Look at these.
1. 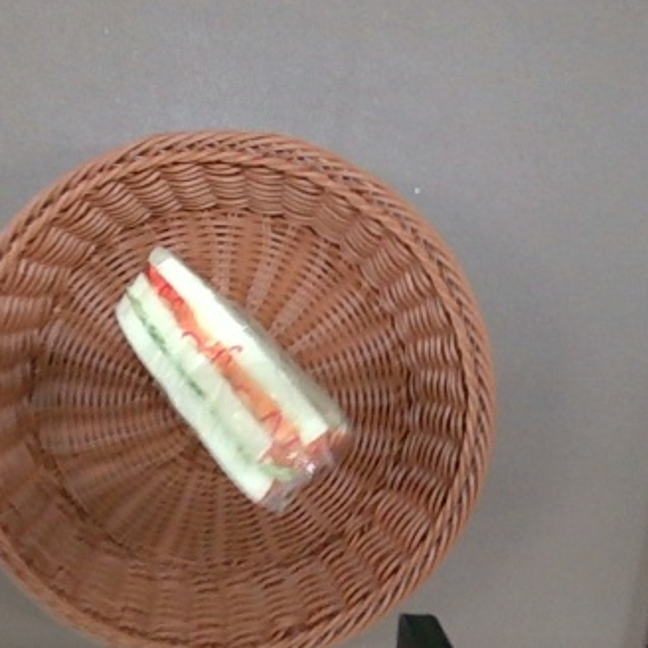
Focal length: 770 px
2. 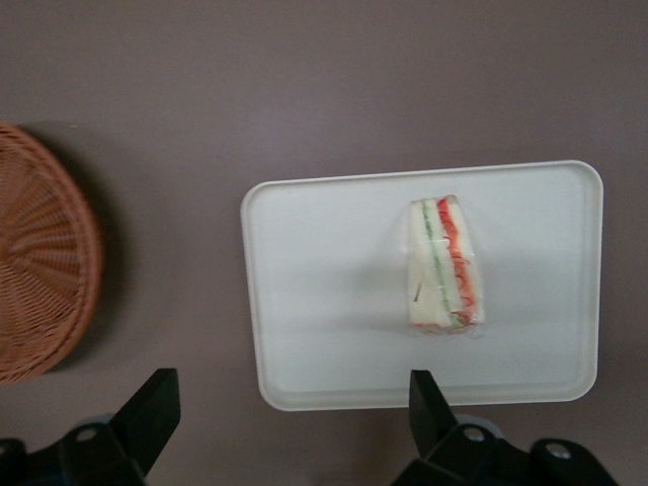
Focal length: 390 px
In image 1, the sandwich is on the left.
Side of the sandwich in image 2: right.
